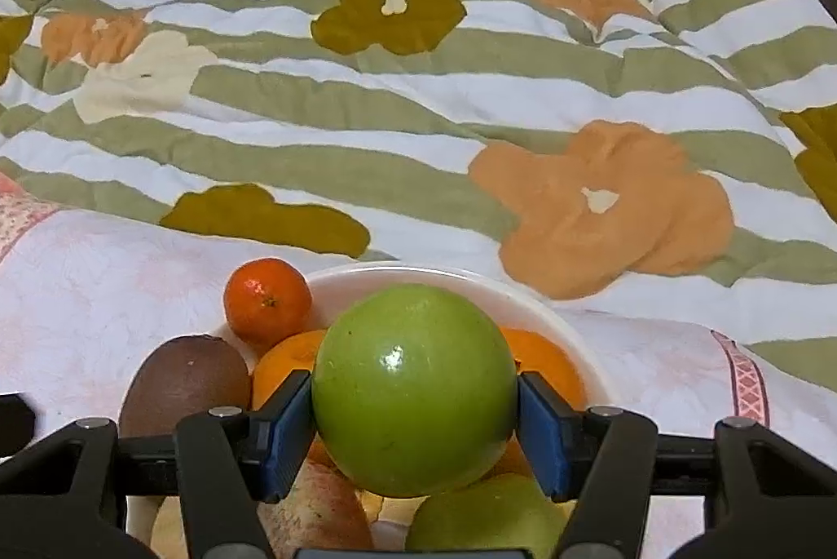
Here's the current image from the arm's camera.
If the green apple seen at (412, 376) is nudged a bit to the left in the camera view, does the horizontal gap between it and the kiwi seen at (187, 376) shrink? yes
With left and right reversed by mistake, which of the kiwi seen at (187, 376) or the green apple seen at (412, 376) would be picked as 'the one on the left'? the green apple
